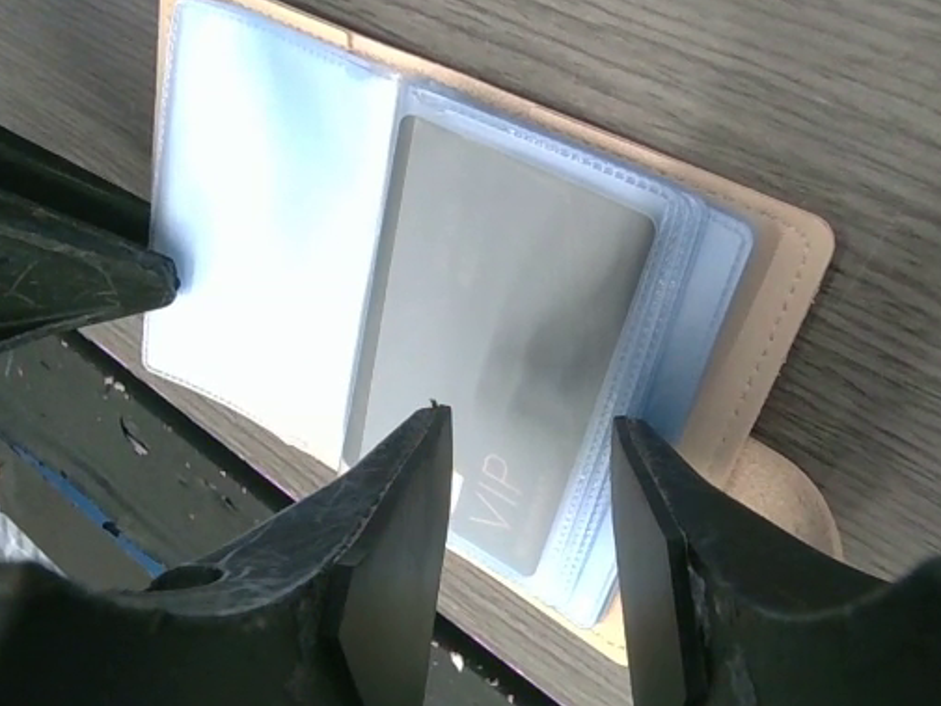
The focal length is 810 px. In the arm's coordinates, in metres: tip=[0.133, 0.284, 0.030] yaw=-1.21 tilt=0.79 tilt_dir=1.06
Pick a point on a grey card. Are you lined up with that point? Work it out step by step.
Grey card: pixel (509, 252)
Where the gripper would land, going straight down: (553, 416)
Gap right in the image ≈ -0.009 m
Gap up in the image ≈ 0.032 m
Image right, in the arm's axes = (cos(yaw), sin(yaw)) = (cos(-1.21), sin(-1.21)) = (0.353, -0.936)
Image up, in the arm's axes = (-sin(yaw), cos(yaw)) = (0.936, 0.353)
Move = gap right · image right + gap up · image up = -0.009 · (0.353, -0.936) + 0.032 · (0.936, 0.353) = (0.027, 0.020) m
New position = tip + move = (0.133, 0.284) + (0.027, 0.020) = (0.160, 0.304) m
Distance to move = √(0.027² + 0.020²) = 0.034 m
Lined up (within 0.02 m)? 0.034 ≥ 0.02, so no
